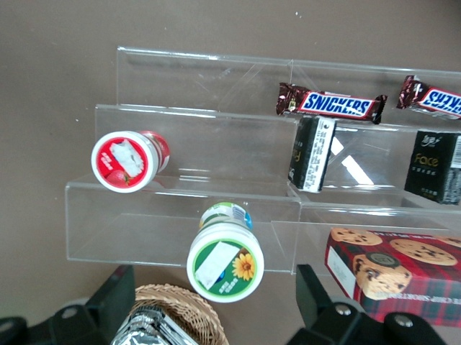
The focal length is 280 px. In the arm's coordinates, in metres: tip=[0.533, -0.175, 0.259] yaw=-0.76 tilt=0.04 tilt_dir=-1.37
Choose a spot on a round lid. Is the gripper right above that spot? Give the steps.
Round lid: pixel (224, 260)
Spot straight below the gripper: (218, 242)
Error right in the image ≈ 0.004 m
Error up in the image ≈ -0.013 m
Image right, in the arm's axes = (cos(yaw), sin(yaw)) = (cos(-0.76), sin(-0.76)) = (0.725, -0.689)
Image up, in the arm's axes = (-sin(yaw), cos(yaw)) = (0.689, 0.725)
Move = error right · image right + error up · image up = 0.004 · (0.725, -0.689) + (-0.013) · (0.689, 0.725) = (-0.006, -0.012) m
New position = tip + move = (0.533, -0.175) + (-0.006, -0.012) = (0.527, -0.187) m
Distance to move = √((-0.006)² + (-0.012)²) = 0.013 m
Lined up (within 0.02 m)? 0.013 < 0.02, so yes
